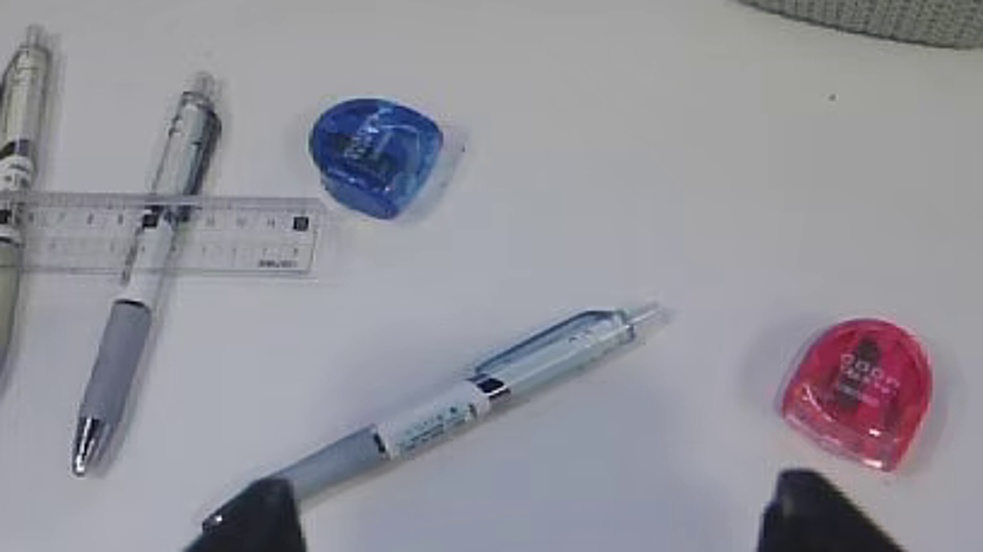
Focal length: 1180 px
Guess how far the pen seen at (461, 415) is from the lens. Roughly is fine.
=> I'd say 349mm.
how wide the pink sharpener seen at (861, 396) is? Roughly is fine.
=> I'd say 37mm.
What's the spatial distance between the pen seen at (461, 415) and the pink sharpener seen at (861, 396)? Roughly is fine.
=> Somewhere around 115mm.
